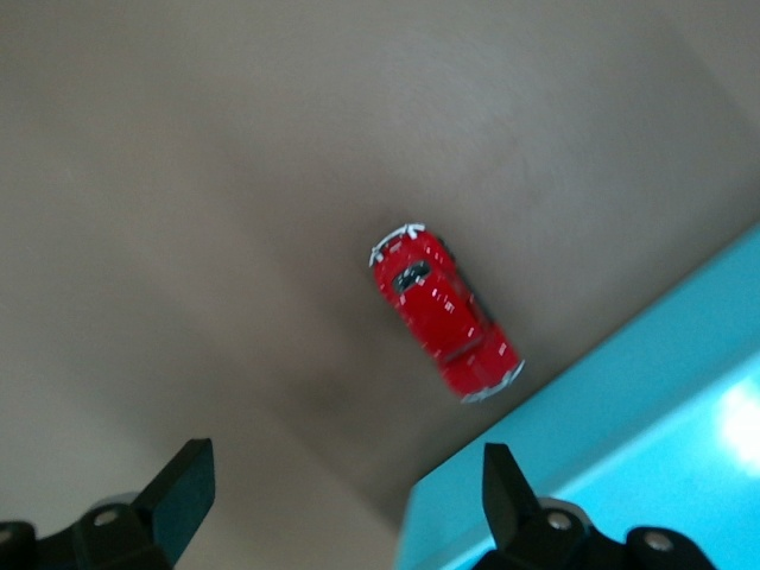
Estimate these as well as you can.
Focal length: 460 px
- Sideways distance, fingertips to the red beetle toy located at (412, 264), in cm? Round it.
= right by 3
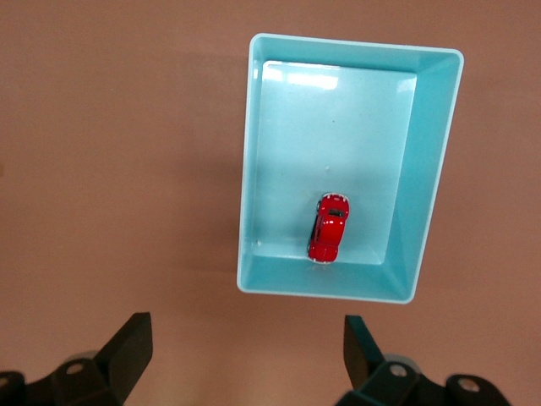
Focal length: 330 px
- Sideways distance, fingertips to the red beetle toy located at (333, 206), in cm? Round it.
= right by 10
